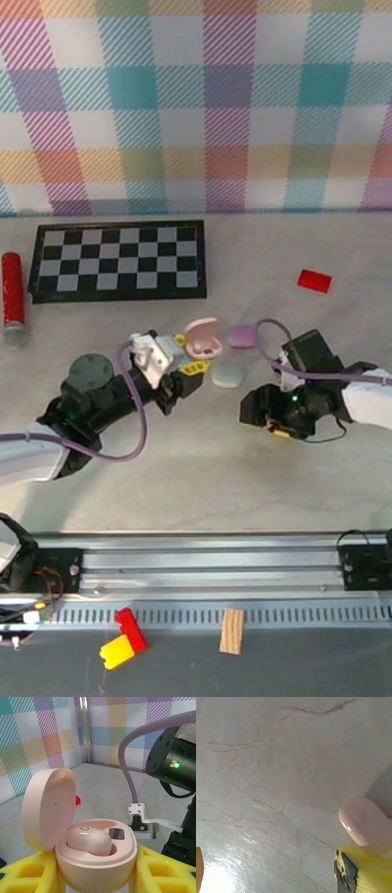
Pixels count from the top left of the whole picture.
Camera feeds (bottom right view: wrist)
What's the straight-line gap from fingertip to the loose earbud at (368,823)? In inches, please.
About 1.6 inches.
